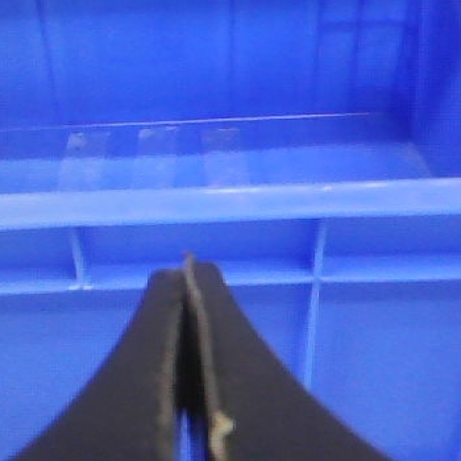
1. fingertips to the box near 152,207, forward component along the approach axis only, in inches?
2.0 inches
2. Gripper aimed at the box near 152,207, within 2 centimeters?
yes
